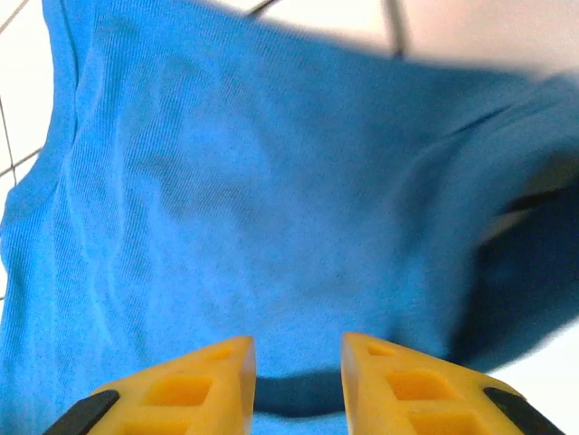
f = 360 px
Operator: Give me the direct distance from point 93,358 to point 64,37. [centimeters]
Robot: 21.0 centimeters.
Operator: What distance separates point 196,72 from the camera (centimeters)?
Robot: 16.9 centimeters.
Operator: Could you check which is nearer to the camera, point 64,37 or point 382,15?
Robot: Point 382,15.
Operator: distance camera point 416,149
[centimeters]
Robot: 12.0 centimeters.
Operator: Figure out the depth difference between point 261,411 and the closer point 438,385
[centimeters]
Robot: 9.7 centimeters.
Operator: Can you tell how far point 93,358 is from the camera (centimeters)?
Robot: 23.9 centimeters.
